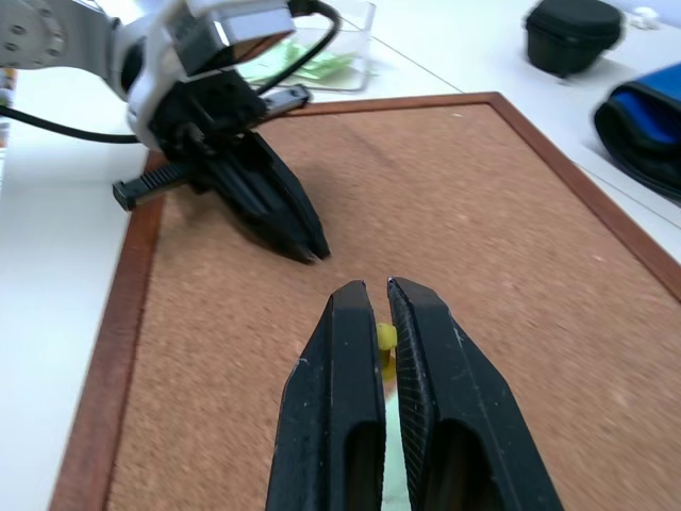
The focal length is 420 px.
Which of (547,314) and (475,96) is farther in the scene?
(475,96)

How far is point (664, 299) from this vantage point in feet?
0.67

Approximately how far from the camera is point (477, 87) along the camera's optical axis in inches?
15.74

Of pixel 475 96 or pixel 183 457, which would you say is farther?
pixel 475 96

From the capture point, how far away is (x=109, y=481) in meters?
0.14

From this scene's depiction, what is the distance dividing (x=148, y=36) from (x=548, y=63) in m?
0.39

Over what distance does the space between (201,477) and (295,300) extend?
0.273ft

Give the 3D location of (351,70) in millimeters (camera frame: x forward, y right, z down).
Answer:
(410, 16, -182)

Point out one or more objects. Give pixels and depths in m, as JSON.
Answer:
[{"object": "yellow pushpin", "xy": [387, 339], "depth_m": 0.084}]

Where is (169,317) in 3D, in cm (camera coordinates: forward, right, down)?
(19.1, -7.6, 2.8)

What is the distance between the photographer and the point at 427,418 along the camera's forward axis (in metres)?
0.06

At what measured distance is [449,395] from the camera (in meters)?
0.06

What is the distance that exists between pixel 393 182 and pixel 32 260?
0.693 ft

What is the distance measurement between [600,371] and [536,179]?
0.465 feet

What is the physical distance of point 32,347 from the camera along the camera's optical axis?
0.18m

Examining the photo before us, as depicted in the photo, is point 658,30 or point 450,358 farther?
point 658,30

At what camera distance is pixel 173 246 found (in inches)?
8.83

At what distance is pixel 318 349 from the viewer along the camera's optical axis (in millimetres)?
73
